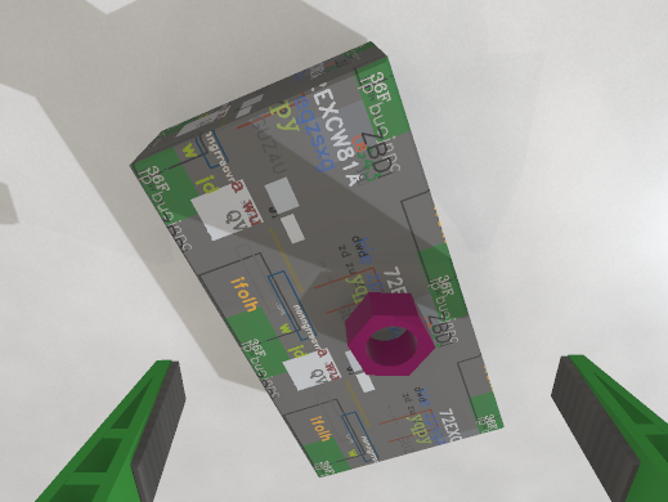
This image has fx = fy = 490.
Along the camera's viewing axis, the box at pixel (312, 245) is 12.1 cm out.
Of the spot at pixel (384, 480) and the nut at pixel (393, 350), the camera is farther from the spot at pixel (384, 480).
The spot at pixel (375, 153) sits 11.1 cm from the camera.
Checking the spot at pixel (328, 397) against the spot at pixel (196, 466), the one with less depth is the spot at pixel (328, 397).
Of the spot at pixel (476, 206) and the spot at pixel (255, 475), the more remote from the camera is the spot at pixel (255, 475).
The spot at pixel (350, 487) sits 21.5 cm from the camera.
